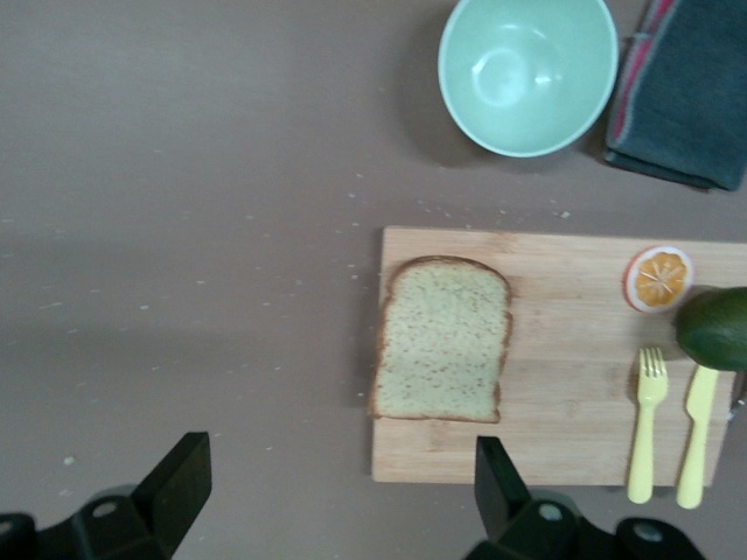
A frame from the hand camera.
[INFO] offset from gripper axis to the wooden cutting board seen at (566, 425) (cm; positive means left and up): -18.7, -9.9
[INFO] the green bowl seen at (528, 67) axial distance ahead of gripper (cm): 19.2
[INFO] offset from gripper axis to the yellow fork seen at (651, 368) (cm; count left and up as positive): -25.2, -4.1
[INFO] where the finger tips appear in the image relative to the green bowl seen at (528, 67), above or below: below
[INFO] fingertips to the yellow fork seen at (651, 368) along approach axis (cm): 21.9
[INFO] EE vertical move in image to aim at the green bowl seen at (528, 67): up
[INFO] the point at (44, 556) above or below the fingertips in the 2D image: below
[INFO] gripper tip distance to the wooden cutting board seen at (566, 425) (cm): 31.6
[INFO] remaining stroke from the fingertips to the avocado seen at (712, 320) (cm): 17.8
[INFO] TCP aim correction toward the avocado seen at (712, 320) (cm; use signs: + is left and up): -26.9, 1.0
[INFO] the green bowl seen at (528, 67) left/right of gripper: right
